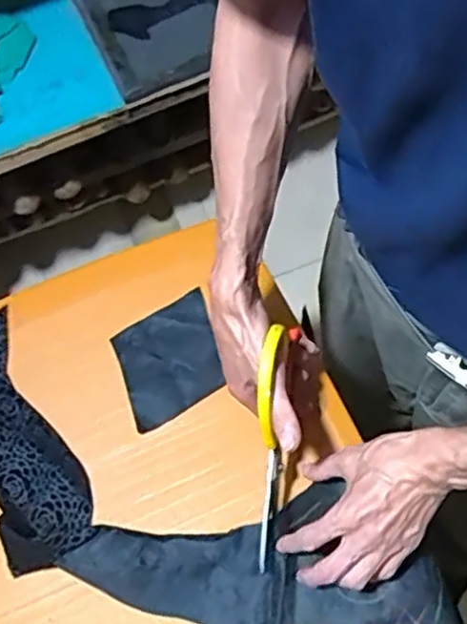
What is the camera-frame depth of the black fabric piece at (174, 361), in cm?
69.2
